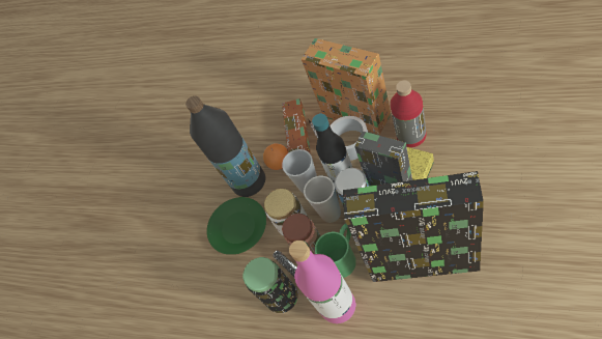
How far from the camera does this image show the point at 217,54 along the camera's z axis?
1567 millimetres

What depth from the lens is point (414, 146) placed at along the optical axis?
1237 mm

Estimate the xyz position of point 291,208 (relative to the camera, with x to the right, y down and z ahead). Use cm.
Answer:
(-1.9, 8.2, 111.9)

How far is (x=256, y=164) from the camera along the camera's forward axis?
1249 millimetres

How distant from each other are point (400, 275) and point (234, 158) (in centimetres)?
42.3

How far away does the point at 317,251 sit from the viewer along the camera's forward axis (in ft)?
3.57

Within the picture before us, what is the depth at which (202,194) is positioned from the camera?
1329mm

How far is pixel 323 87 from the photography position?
4.035 feet

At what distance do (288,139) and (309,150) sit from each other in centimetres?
5.6

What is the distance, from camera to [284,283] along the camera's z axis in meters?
1.04

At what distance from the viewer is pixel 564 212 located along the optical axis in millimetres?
1071

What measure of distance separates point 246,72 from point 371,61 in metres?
0.48

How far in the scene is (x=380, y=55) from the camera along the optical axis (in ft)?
4.61

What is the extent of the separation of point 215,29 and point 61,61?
1.694 feet

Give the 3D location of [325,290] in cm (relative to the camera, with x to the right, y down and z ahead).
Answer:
(4.3, 20.8, 92.1)

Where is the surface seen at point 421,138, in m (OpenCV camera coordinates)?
(0.271, -0.070, 1.221)
